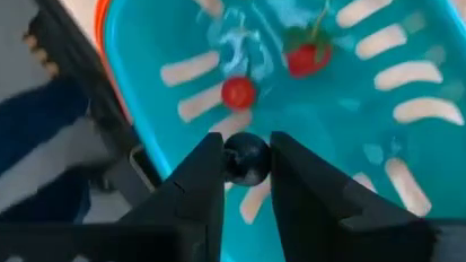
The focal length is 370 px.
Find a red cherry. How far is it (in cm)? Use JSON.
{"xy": [237, 88], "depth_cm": 26.9}
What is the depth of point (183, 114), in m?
0.246
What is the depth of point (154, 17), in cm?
23.7
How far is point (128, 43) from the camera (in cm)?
21.8
